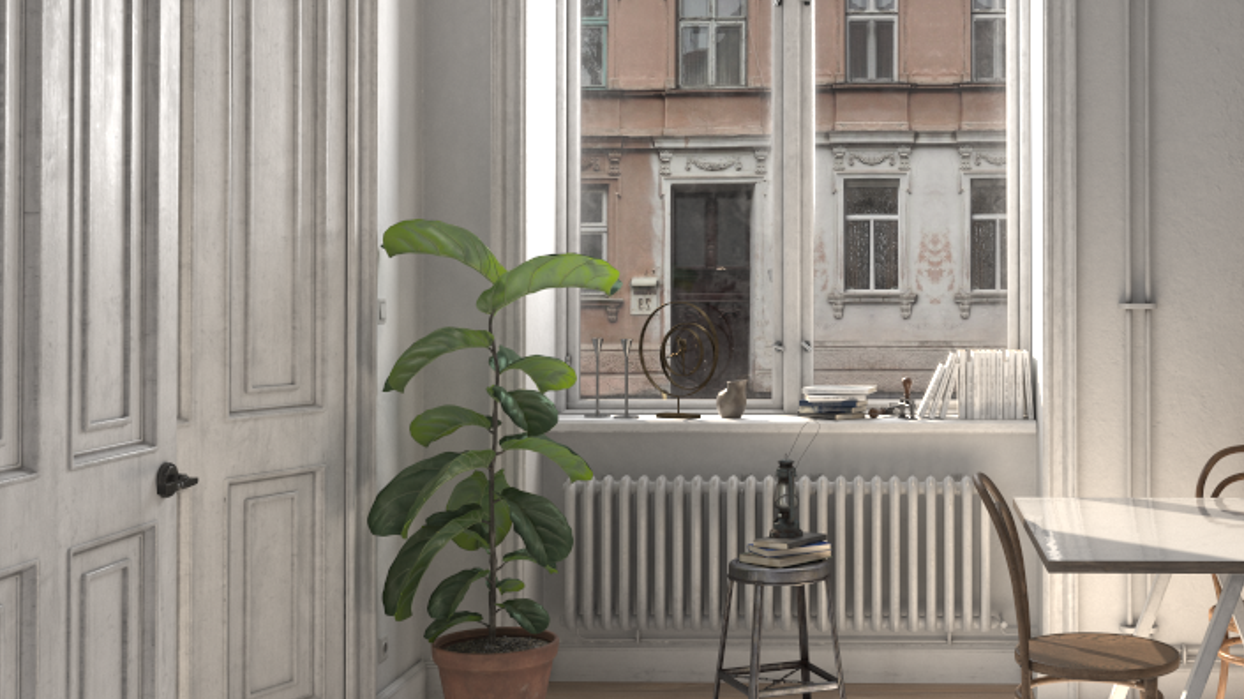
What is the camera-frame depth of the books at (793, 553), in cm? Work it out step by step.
Edges: (745, 551), (831, 548)
Actual size parallel to the image plane ≈ 28.4 cm
Size in pixels = √((831 − 745)² + (551 − 548)²) = 86 px
Focal length ≈ 1560 px
Distance from the camera = focal length × actual size ÷ size in pixels = 1560 × 28.4 ÷ 86 = 515.2 cm
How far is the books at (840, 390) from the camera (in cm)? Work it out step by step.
Edges: (802, 392), (875, 390)
Actual size parallel to the image plane ≈ 26.9 cm
Size in pixels = √((875 − 802)² + (392 − 390)²) = 73 px
Distance from the camera = focal length × actual size ÷ size in pixels = 1560 × 26.9 ÷ 73 = 574.8 cm
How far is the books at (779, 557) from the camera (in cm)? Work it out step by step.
Edges: (740, 560), (832, 553)
Actual size parallel to the image plane ≈ 30.4 cm
Size in pixels = √((832 − 740)² + (560 − 553)²) = 92 px
Distance from the camera = focal length × actual size ÷ size in pixels = 1560 × 30.4 ÷ 92 = 515.5 cm
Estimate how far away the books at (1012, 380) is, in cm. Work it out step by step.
Edges: (1008, 350), (1017, 419)
Actual size parallel to the image plane ≈ 25.4 cm
Size in pixels = √((1017 − 1008)² + (419 − 350)²) = 70 px
Distance from the camera = focal length × actual size ÷ size in pixels = 1560 × 25.4 ÷ 70 = 566.1 cm
